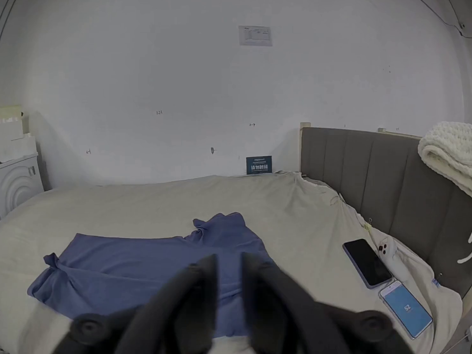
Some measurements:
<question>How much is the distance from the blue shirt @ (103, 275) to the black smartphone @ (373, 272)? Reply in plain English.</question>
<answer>Best guess: 26.2 inches.</answer>
